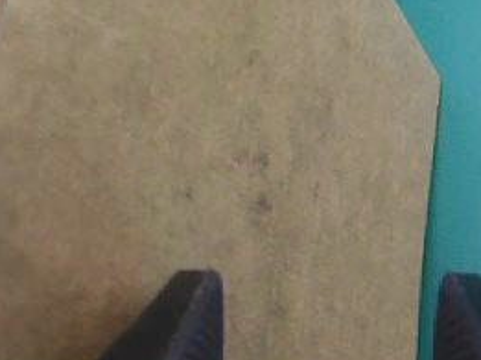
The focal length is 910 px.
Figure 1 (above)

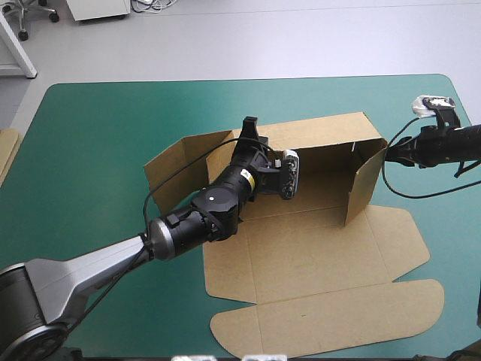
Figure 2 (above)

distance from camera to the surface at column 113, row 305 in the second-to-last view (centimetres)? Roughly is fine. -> 12
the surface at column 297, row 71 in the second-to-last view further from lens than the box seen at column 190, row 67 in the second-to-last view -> Yep
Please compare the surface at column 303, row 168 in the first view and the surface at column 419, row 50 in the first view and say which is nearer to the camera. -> surface at column 303, row 168 in the first view
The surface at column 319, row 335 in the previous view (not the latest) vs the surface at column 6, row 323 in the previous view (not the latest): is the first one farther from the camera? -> Yep
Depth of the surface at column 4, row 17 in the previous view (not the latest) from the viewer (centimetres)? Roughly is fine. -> 10
